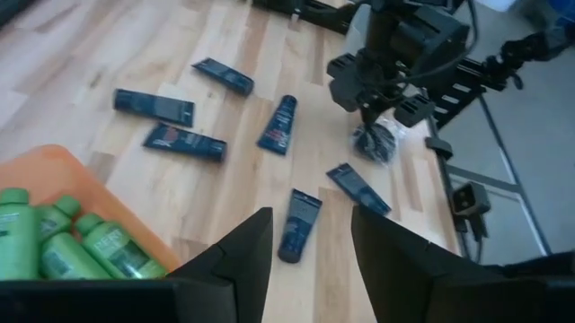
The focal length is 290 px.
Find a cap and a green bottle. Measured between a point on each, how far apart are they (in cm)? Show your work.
Cap: at (91, 220), depth ≈ 28.4 cm
Green bottle: at (109, 243), depth ≈ 27.7 cm
Offset in the image plane ≈ 3.1 cm
Depth offset = 28.4 - 27.7 = 0.7 cm
Straight-line distance = sqrt(offset in the image plane^2 + depth offset^2) = sqrt(3.1^2 + 0.7^2) = 3.2 cm
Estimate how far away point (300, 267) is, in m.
0.35
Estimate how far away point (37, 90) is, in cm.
37.8
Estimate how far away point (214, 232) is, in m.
0.35
